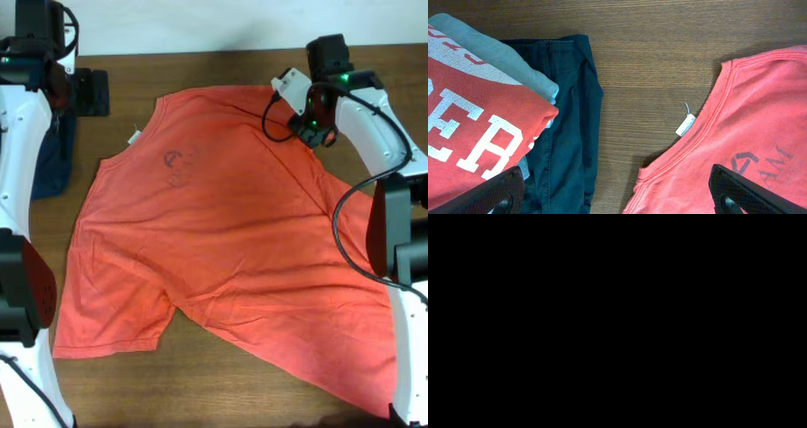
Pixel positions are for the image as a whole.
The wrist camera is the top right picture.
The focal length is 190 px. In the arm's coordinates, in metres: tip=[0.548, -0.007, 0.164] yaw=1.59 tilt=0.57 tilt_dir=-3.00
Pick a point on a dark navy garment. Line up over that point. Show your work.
Dark navy garment: pixel (570, 89)
Going straight down, the gripper lands at: (627, 146)
Error right in the picture: about -0.071 m
Error up in the picture: about 0.073 m
Picture right, in the arm's axes = (cos(yaw), sin(yaw)) = (cos(1.59), sin(1.59)) = (-0.019, 1.000)
Picture up, in the arm's axes = (-sin(yaw), cos(yaw)) = (-1.000, -0.019)
Move = error right * picture right + error up * picture up = -0.071 * (-0.019, 1.000) + 0.073 * (-1.000, -0.019) = (-0.072, -0.072) m
Target = tip + move = (0.548, -0.007) + (-0.072, -0.072) = (0.476, -0.079) m
Length of the move = sqrt((-0.072)^2 + (-0.072)^2) = 0.102 m
Already lined up (within 0.02 m)? 0.102 >= 0.02, so no
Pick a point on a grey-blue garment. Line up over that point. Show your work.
Grey-blue garment: pixel (517, 66)
Going straight down, the gripper lands at: (627, 146)
Error right in the picture: about -0.117 m
Error up in the picture: about 0.091 m
Picture right, in the arm's axes = (cos(yaw), sin(yaw)) = (cos(1.59), sin(1.59)) = (-0.019, 1.000)
Picture up, in the arm's axes = (-sin(yaw), cos(yaw)) = (-1.000, -0.019)
Move = error right * picture right + error up * picture up = -0.117 * (-0.019, 1.000) + 0.091 * (-1.000, -0.019) = (-0.089, -0.119) m
Target = tip + move = (0.548, -0.007) + (-0.089, -0.119) = (0.459, -0.126) m
Length of the move = sqrt((-0.089)^2 + (-0.119)^2) = 0.149 m
Already lined up (within 0.02 m)? 0.149 >= 0.02, so no
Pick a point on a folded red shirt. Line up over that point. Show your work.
Folded red shirt: pixel (469, 136)
Going straight down, the gripper lands at: (627, 146)
Error right in the picture: about -0.131 m
Error up in the picture: about 0.016 m
Picture right, in the arm's axes = (cos(yaw), sin(yaw)) = (cos(1.59), sin(1.59)) = (-0.019, 1.000)
Picture up, in the arm's axes = (-sin(yaw), cos(yaw)) = (-1.000, -0.019)
Move = error right * picture right + error up * picture up = -0.131 * (-0.019, 1.000) + 0.016 * (-1.000, -0.019) = (-0.014, -0.131) m
Target = tip + move = (0.548, -0.007) + (-0.014, -0.131) = (0.534, -0.138) m
Length of the move = sqrt((-0.014)^2 + (-0.131)^2) = 0.132 m
Already lined up (within 0.02 m)? 0.132 >= 0.02, so no
